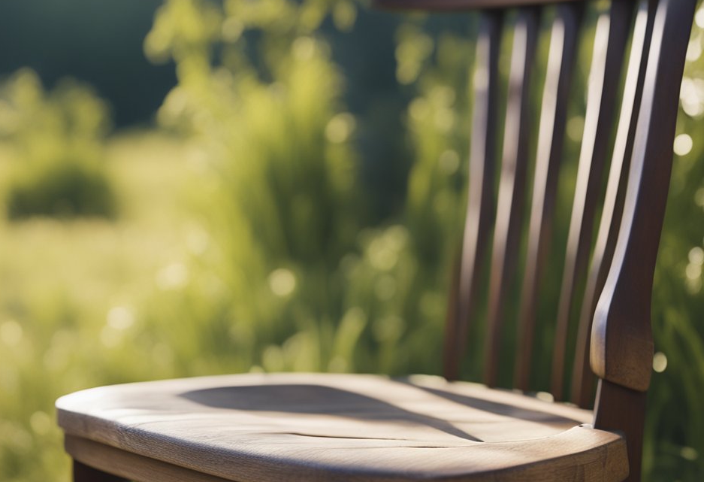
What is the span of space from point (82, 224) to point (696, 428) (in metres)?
3.67

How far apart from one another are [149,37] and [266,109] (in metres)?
0.49

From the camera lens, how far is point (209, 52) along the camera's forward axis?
2.33 m

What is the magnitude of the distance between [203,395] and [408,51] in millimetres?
1517

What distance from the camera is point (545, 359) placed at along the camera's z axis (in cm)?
146

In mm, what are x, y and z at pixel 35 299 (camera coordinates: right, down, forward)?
(-944, 175, 2321)

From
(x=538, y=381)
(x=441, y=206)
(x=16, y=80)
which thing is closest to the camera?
(x=538, y=381)

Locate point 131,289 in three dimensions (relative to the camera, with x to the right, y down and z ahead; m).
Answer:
(-0.65, 0.14, 2.30)

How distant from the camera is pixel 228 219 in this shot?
6.88 feet

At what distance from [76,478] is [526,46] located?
2.65 ft

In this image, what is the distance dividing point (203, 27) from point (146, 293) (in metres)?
0.76

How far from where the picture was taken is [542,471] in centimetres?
63

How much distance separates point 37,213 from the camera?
4.53 metres

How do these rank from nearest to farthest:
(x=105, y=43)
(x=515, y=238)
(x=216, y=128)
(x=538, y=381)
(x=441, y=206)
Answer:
(x=515, y=238), (x=538, y=381), (x=441, y=206), (x=216, y=128), (x=105, y=43)

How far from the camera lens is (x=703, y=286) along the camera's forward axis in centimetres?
134

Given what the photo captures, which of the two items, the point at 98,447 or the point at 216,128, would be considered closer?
the point at 98,447

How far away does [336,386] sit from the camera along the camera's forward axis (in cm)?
100

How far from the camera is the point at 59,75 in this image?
20.6 ft

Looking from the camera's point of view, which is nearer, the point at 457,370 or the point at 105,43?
the point at 457,370

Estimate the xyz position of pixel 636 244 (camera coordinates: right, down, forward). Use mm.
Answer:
(277, 3, 765)

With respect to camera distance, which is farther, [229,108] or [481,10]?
[229,108]

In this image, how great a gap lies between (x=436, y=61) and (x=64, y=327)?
160 cm

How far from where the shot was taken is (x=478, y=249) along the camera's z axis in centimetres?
110
